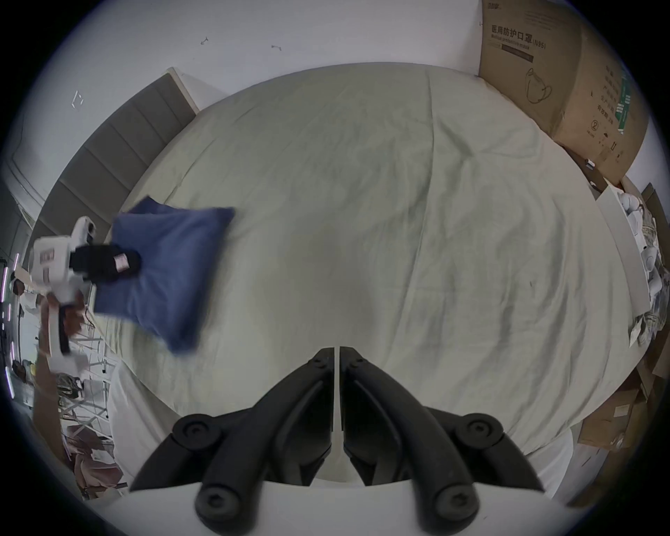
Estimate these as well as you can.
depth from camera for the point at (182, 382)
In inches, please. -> About 6.3 inches.
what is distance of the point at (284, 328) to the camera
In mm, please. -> The camera is 167 millimetres from the point at (284, 328).
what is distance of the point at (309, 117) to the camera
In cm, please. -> Looks like 31.8 centimetres.
